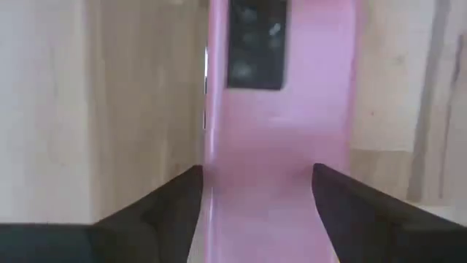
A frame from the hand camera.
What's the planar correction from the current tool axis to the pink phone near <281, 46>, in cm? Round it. 1cm to the right / 5cm up
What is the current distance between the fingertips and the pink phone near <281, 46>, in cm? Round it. around 6cm
